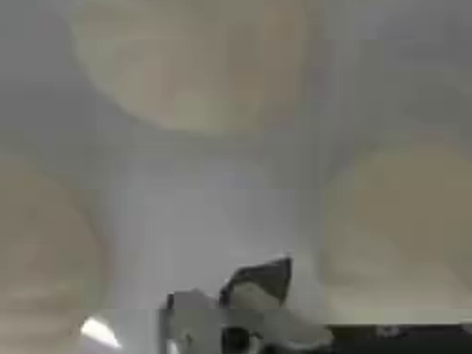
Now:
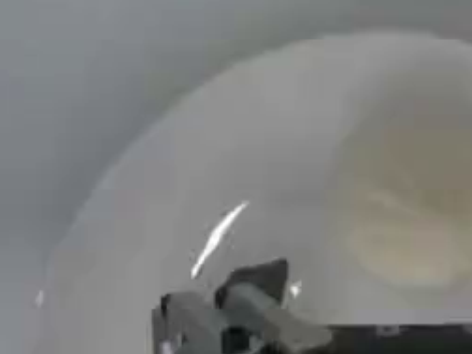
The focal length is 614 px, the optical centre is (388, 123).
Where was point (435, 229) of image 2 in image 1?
[237, 50]
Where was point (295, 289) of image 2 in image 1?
[44, 146]
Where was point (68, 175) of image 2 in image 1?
out of view
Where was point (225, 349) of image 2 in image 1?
on the gripper
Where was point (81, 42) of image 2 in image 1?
out of view
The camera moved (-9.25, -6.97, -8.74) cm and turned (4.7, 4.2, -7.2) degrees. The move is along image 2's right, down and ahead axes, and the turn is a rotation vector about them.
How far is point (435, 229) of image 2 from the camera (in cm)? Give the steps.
Same point in image 1: (237, 50)
Lens distortion: small
With the camera's turn undone = (237, 50) rotated by (-4.7, -4.2, 7.2) degrees = (197, 78)
Parallax in x = 197 − 435 = -238 px
Pixels from centre = 197 − 388 = -191 px
Depth = (focal length × move right − pixels from centre × move ahead) ÷ parallax = (614 × (-9.25) − (-191) × (-8.74)) ÷ (-238) = (-5679.5 − 1669.34) ÷ (-238) = -7348.84 ÷ (-238) = 30.9 cm
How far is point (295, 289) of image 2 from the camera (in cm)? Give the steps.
Same point in image 1: (44, 146)
Lens distortion: small
With the camera's turn undone = (44, 146) rotated by (-4.7, -4.2, 7.2) degrees = (-23, 150)
Parallax in x = -23 − 295 = -318 px
Pixels from centre = -23 − 388 = -411 px
Depth = (focal length × move right − pixels from centre × move ahead) ÷ parallax = (614 × (-9.25) − (-411) × (-8.74)) ÷ (-318) = (-5679.5 − 3592.14) ÷ (-318) = -9271.64 ÷ (-318) = 29.2 cm
